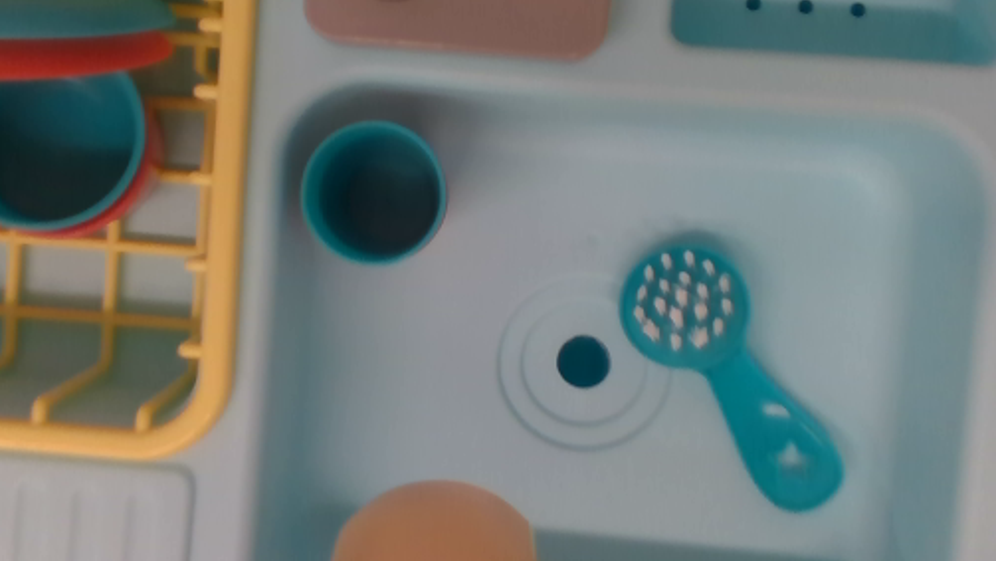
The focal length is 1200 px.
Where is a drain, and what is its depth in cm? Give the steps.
Position in the image: (585, 361)
Endpoints: (565, 343), (601, 380)
Apparent span = sqrt((601 - 565)^2 + (380 - 343)^2) = 52 px
Actual span ≈ 1.7 cm
Distance = focal length * actual span / apparent span = 1200 * 1.7 / 52 = 39.2 cm
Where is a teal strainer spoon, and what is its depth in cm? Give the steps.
Position in the image: (725, 359)
Endpoints: (643, 258), (841, 485)
Apparent span = sqrt((841 - 643)^2 + (485 - 258)^2) = 301 px
Actual span ≈ 9.9 cm
Distance = focal length * actual span / apparent span = 1200 * 9.9 / 301 = 39.5 cm
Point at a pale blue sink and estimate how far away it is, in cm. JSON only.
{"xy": [894, 201], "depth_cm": 39.8}
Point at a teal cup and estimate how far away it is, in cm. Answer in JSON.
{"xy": [373, 195], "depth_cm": 39.9}
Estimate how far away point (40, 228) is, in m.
0.345
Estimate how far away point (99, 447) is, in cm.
34.9
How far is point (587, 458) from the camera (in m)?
0.412
